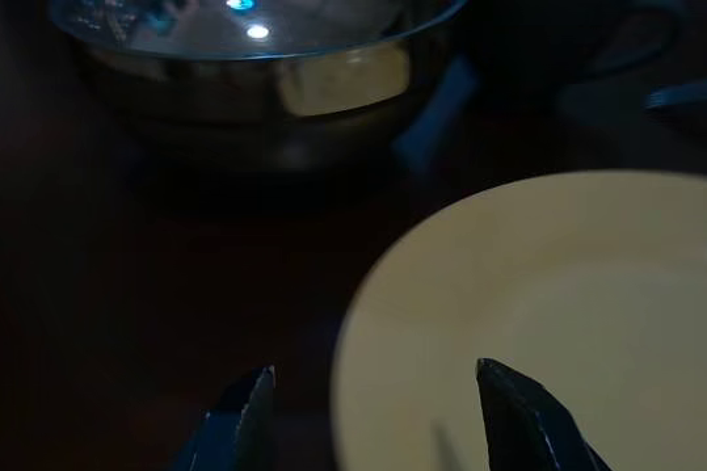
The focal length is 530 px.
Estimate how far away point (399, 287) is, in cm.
17.0
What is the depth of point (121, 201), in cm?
24.8
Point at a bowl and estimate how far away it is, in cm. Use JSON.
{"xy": [248, 85], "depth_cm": 18.4}
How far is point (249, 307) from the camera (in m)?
0.199
